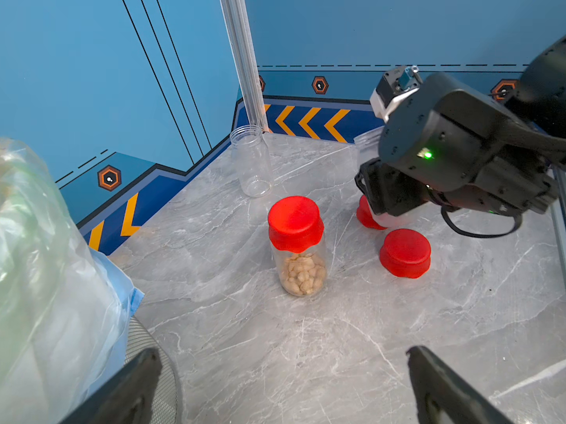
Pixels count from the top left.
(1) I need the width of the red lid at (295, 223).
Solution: Around 6.5 cm, I'd say.
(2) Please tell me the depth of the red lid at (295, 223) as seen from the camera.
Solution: Its depth is about 31.5 cm.
